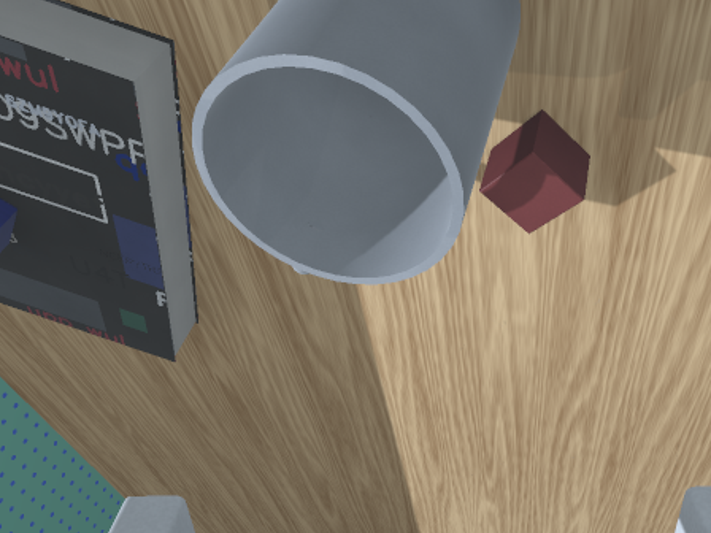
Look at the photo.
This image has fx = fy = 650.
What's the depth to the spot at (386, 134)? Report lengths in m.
Around 0.253 metres.
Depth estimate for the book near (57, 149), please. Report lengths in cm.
31.1 centimetres, roughly.
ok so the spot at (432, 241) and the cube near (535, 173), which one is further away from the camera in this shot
The cube near (535, 173), it's more distant.
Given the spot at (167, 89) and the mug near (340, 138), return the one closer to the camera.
The mug near (340, 138) sits closer.
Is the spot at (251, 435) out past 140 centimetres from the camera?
nope
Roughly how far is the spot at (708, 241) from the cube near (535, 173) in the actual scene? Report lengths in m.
Straight line: 0.095 metres.
